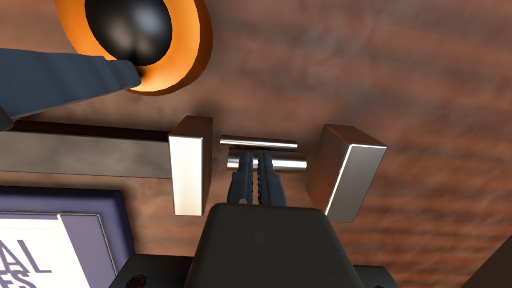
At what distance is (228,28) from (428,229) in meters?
0.447

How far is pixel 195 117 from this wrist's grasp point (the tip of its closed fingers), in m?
0.082

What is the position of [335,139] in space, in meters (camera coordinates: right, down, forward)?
(0.083, -0.005, 0.191)

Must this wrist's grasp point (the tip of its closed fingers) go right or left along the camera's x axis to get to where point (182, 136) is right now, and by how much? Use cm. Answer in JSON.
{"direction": "left", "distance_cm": 6.0}

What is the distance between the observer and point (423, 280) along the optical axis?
0.392m

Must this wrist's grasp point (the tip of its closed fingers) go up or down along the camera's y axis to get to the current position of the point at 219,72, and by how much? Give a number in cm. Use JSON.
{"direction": "up", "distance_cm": 8.9}

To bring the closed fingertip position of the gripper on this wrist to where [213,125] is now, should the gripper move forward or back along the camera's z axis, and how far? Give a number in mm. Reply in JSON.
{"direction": "forward", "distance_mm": 42}

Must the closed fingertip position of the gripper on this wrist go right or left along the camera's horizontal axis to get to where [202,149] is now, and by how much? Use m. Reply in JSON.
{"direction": "left", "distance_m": 0.045}

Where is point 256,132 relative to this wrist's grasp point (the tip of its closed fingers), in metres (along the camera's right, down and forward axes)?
(0.001, -0.029, 0.050)

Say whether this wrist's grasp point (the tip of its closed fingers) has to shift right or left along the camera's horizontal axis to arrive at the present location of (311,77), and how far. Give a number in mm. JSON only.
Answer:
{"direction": "right", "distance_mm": 61}

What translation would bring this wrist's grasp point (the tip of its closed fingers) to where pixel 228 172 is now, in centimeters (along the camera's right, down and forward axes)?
(-3.5, 2.1, 7.0)

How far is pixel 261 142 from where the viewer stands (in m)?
0.212

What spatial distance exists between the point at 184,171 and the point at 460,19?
313 millimetres

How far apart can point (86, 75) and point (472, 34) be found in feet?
1.101

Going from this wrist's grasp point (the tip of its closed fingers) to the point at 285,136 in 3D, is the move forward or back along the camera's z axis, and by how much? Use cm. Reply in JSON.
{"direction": "forward", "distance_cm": 5.6}

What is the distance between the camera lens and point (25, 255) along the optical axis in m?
0.231

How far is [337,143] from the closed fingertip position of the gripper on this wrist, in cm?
8.8

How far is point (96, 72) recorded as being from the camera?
86 millimetres

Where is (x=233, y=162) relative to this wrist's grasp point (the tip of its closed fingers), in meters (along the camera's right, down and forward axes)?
(-0.024, 0.005, 0.033)

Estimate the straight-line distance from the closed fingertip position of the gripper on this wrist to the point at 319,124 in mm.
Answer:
102
